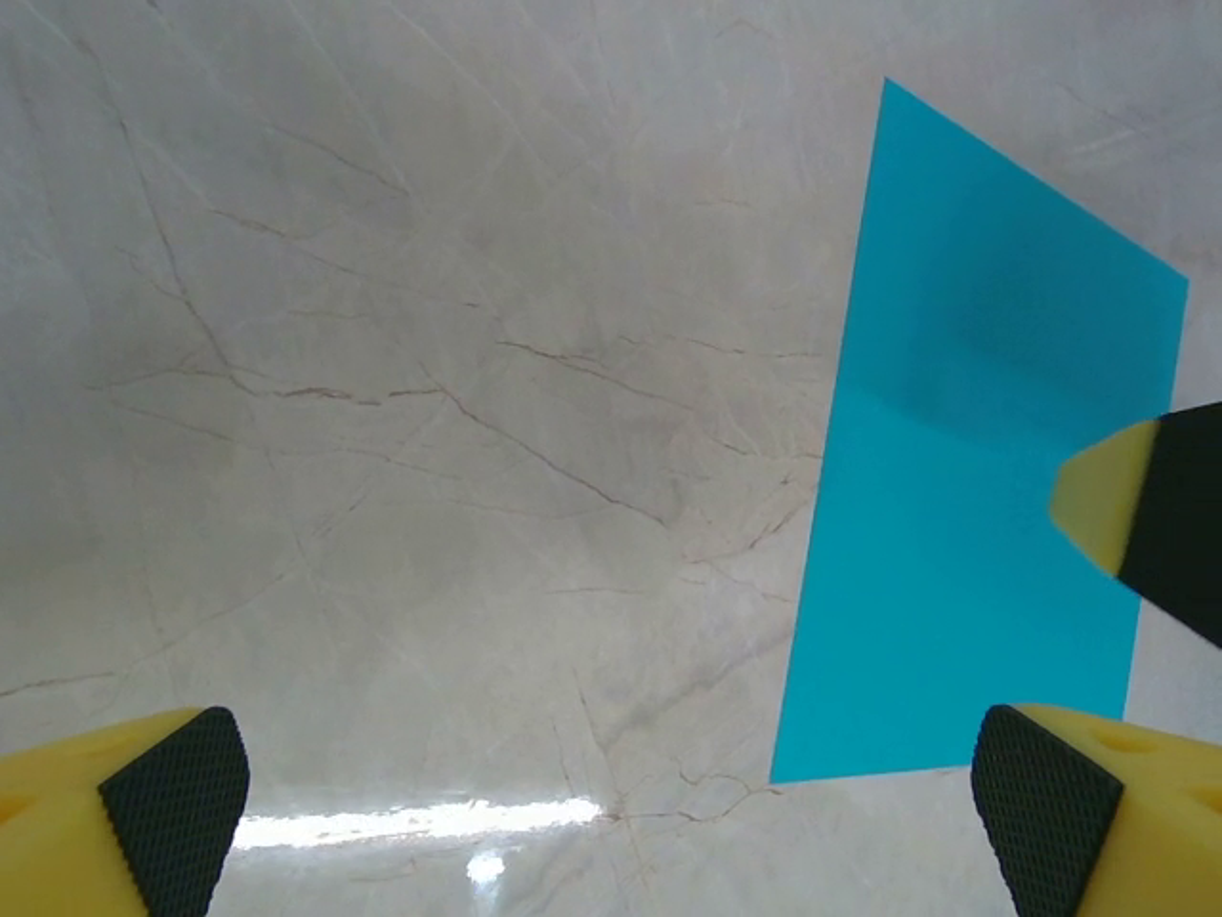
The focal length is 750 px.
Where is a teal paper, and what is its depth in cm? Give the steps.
Pixel: (1012, 333)
Endpoints: (943, 765), (1038, 182)
Size in the image = √((1038 - 943)² + (765 - 182)²) = 591 px
Real size ≈ 18.8 cm
Depth = focal length × real size / size in the image = 750 × 18.8 / 591 = 23.9 cm
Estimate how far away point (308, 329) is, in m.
0.130
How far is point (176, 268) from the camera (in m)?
0.119
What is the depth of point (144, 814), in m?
0.075
